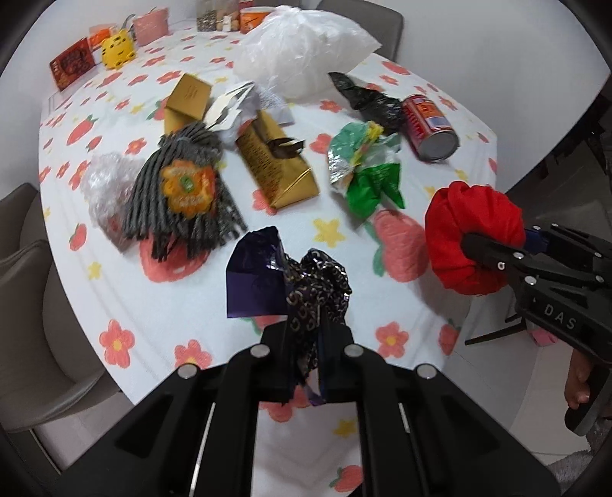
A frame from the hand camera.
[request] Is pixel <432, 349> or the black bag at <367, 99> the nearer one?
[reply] pixel <432, 349>
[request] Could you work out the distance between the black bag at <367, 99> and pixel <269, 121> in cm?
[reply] 15.2 centimetres
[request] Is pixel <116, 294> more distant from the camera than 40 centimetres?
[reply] no
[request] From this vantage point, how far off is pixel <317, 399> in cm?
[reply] 12.0 centimetres
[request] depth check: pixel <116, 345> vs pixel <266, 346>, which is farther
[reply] pixel <116, 345>
